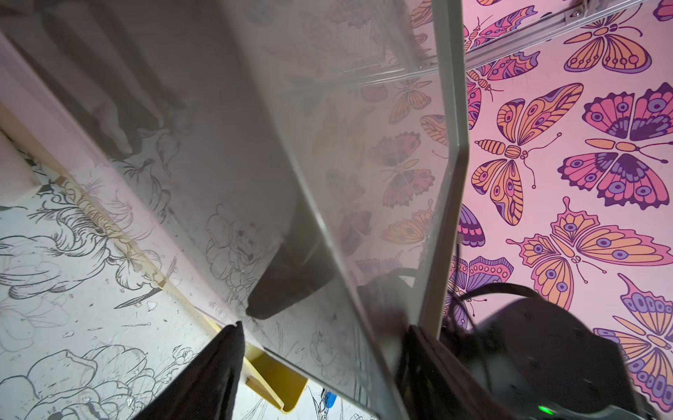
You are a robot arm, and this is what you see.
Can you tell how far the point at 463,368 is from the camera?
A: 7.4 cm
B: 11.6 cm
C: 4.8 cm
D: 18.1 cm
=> A: 7.4 cm
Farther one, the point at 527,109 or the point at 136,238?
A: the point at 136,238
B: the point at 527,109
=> B: the point at 527,109
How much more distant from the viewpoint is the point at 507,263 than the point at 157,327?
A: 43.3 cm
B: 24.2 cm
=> A: 43.3 cm
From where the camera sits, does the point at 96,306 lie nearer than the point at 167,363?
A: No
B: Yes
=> B: Yes
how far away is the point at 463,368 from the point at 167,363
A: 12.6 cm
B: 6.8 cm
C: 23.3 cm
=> C: 23.3 cm
